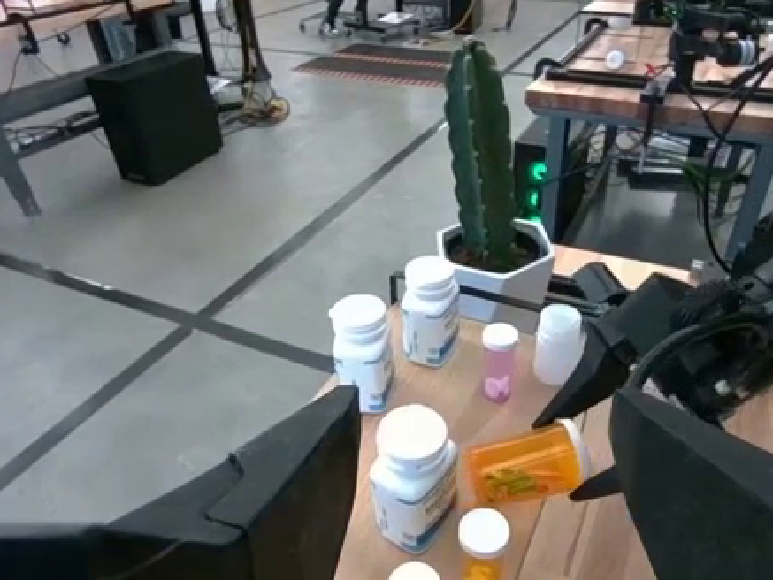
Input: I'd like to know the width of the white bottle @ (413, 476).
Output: Looks like 49mm.
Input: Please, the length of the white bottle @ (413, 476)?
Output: Around 87mm long.
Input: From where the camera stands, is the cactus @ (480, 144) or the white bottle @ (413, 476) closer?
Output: It looks like the white bottle is nearer.
